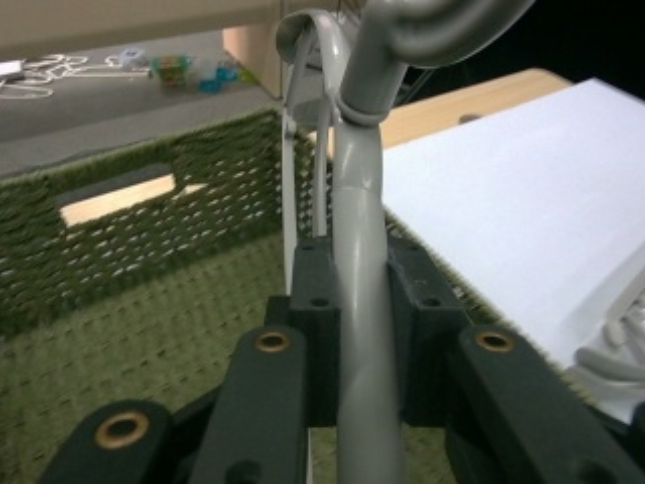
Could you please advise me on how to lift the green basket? Please lift it by the cut-out handle in its side, keeping it level.
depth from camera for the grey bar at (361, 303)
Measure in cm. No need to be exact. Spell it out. nine centimetres
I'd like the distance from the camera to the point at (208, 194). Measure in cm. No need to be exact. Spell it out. thirty-five centimetres
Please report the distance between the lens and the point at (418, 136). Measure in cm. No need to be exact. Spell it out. fifty-nine centimetres
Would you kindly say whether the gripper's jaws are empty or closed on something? The jaws are closed on a grey tubular object.
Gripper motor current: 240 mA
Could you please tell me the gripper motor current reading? The gripper motor current is 240 mA.
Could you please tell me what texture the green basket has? A woven texture
